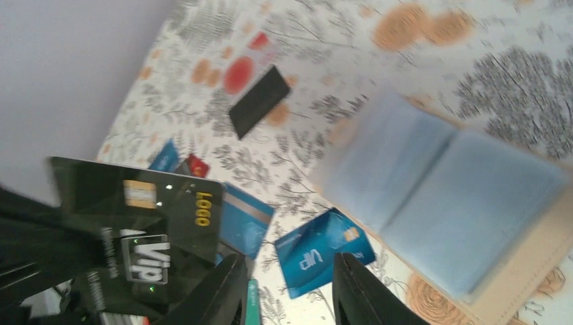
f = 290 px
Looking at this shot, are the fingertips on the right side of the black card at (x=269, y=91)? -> Yes
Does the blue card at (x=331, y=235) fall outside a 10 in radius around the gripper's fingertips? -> No
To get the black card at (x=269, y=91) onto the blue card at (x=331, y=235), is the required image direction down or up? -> Down
